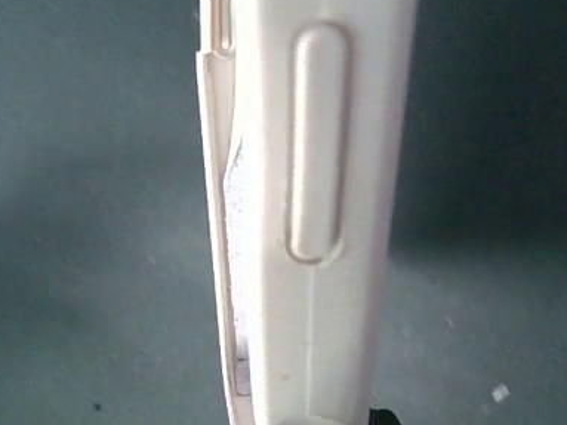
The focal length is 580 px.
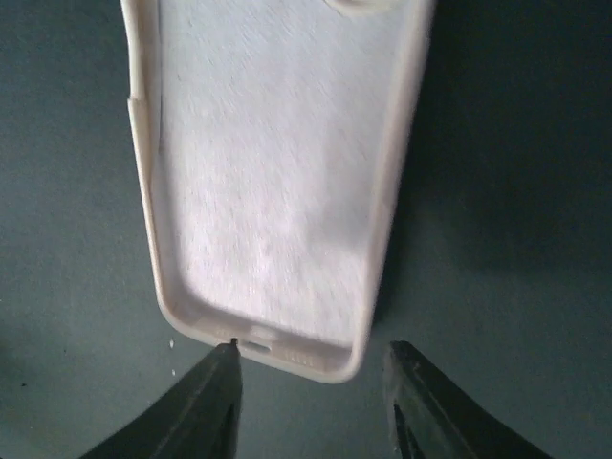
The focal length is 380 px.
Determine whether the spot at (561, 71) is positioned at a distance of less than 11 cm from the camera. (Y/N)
Y
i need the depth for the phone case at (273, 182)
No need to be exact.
11 cm
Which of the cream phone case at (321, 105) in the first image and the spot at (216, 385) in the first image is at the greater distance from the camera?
the spot at (216, 385) in the first image
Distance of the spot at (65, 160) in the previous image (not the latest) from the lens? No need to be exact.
22 cm
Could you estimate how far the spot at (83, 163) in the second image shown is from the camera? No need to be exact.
14 cm
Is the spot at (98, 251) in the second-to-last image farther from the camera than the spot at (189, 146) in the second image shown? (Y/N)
Y
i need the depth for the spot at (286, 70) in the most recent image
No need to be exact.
9 cm
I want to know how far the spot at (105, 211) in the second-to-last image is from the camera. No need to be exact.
21 cm
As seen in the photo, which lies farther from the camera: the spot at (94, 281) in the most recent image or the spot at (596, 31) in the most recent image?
the spot at (94, 281) in the most recent image
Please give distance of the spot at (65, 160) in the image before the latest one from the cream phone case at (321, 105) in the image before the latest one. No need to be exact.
19 cm
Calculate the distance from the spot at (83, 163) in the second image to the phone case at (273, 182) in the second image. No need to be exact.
8 cm
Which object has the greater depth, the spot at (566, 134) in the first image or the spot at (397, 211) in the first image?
the spot at (397, 211) in the first image
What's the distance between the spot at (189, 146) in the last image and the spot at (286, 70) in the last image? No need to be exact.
4 cm
